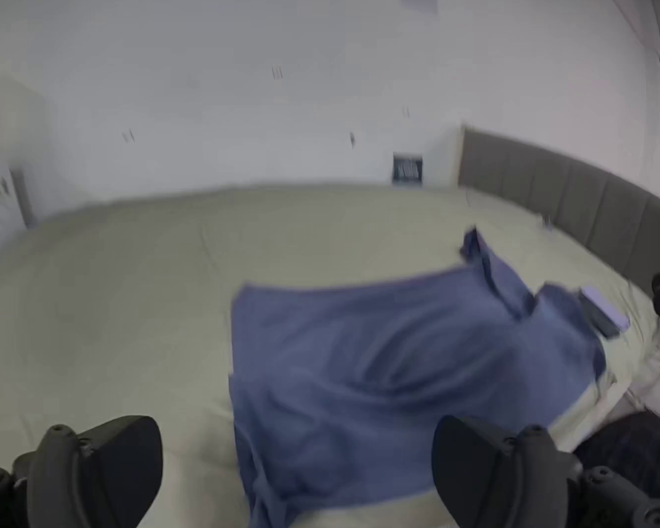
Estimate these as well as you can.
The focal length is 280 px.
**Question:** What's the z-distance of the surface at [135, 159] from the camera? Roughly is fine.
**Answer:** 97 cm

**Question:** what is distance of the surface at [331, 236] to the camera
Roughly is fine.
**Answer:** 76 cm

**Question:** How far from the camera would you say the surface at [231, 349] is? Roughly is fine.
**Answer:** 37 cm

**Question:** Is the surface at [65, 164] less than 49 cm out from the lens?
**Answer:** nope

**Question:** Depth to the surface at [488, 189], please. Roughly is fine.
**Answer:** 116 cm

**Question:** Camera-to-surface at [306, 81] range? Roughly is fine.
**Answer:** 106 cm

**Question:** Let me know the depth of the surface at [197, 53]. Roughly is fine.
**Answer:** 86 cm

